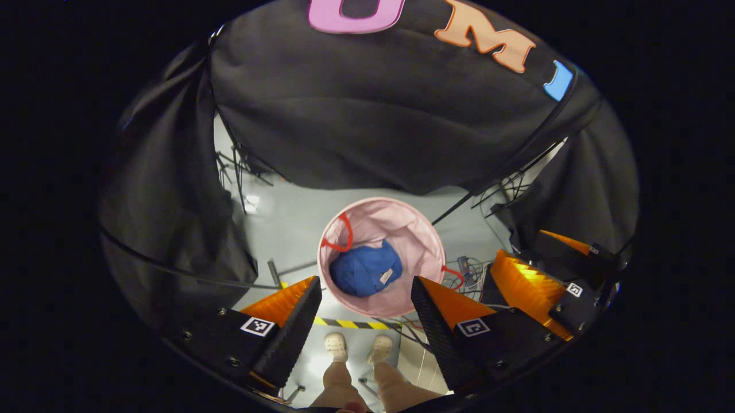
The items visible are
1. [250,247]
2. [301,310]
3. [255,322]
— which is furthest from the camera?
[250,247]

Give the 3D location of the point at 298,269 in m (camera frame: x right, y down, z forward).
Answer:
(-0.351, 0.364, 0.855)

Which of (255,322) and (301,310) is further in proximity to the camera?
(301,310)

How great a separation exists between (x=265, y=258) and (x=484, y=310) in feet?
3.371

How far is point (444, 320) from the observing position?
0.071 meters

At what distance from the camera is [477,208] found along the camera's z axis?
1221 mm

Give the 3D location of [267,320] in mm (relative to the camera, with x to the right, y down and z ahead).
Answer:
(-50, 64, 66)

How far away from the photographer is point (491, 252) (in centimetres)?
111.5

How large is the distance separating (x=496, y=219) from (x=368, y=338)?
131.9cm

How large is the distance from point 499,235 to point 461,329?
1.501m

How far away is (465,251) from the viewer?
1.110 m

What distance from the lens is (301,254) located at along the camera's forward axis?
88.6 centimetres

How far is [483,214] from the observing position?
120.9cm

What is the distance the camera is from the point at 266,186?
0.985 meters

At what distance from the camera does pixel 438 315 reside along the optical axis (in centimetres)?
7.8

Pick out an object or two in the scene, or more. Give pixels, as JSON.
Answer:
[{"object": "round pink laundry hamper", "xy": [415, 232]}, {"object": "crumpled blue garment", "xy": [366, 269]}]

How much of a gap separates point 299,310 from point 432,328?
77 mm

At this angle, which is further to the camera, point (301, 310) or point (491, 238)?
point (491, 238)
